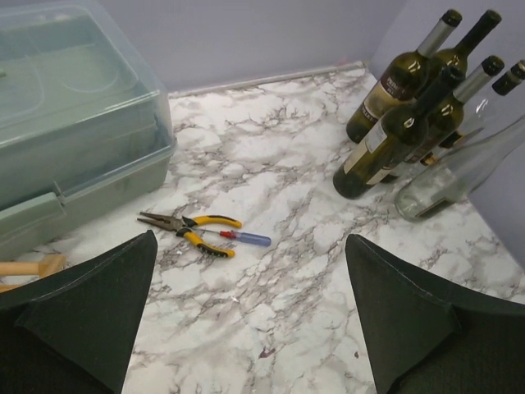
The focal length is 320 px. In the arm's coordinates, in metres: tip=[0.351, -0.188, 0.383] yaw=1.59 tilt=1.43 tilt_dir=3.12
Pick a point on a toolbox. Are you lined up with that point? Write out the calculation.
Toolbox: pixel (88, 141)
Spot straight below the gripper: (190, 346)
Error right in the picture ≈ -0.150 m
Error up in the picture ≈ 0.183 m
Picture right, in the arm's axes = (cos(yaw), sin(yaw)) = (cos(1.59), sin(1.59)) = (-0.019, 1.000)
Picture up, in the arm's axes = (-sin(yaw), cos(yaw)) = (-1.000, -0.019)
Move = error right * picture right + error up * picture up = -0.150 * (-0.019, 1.000) + 0.183 * (-1.000, -0.019) = (-0.180, -0.153) m
Target = tip + move = (0.351, -0.188) + (-0.180, -0.153) = (0.171, -0.341) m
Distance to move = sqrt((-0.180)^2 + (-0.153)^2) = 0.236 m
Lined up (within 0.02 m)? 0.236 >= 0.02, so no
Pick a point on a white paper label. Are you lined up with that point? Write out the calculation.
White paper label: pixel (376, 135)
Spot straight below the gripper: (190, 346)
Error right in the picture ≈ 0.240 m
Error up in the picture ≈ 0.290 m
Picture right, in the arm's axes = (cos(yaw), sin(yaw)) = (cos(1.59), sin(1.59)) = (-0.019, 1.000)
Picture up, in the arm's axes = (-sin(yaw), cos(yaw)) = (-1.000, -0.019)
Move = error right * picture right + error up * picture up = 0.240 * (-0.019, 1.000) + 0.290 * (-1.000, -0.019) = (-0.295, 0.234) m
Target = tip + move = (0.351, -0.188) + (-0.295, 0.234) = (0.056, 0.046) m
Distance to move = sqrt((-0.295)^2 + 0.234^2) = 0.377 m
Lined up (within 0.02 m)? 0.377 >= 0.02, so no
